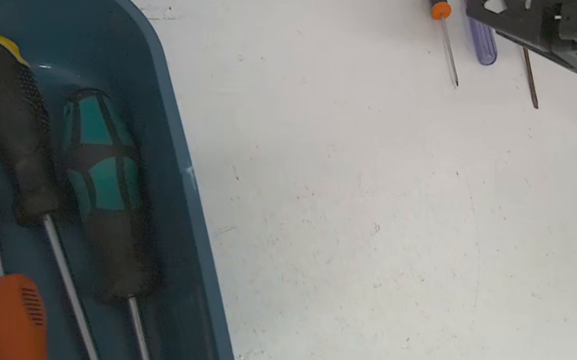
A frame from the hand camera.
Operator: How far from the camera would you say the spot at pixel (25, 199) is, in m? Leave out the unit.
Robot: 0.246
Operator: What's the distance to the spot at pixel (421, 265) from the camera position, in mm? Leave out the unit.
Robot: 329
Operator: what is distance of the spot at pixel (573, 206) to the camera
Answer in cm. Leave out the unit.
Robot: 41.3
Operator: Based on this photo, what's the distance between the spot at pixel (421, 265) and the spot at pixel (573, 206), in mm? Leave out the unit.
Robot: 208
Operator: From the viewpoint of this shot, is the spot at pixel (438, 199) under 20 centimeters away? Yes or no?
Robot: No.
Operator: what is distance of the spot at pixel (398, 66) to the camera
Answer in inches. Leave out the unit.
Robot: 15.4
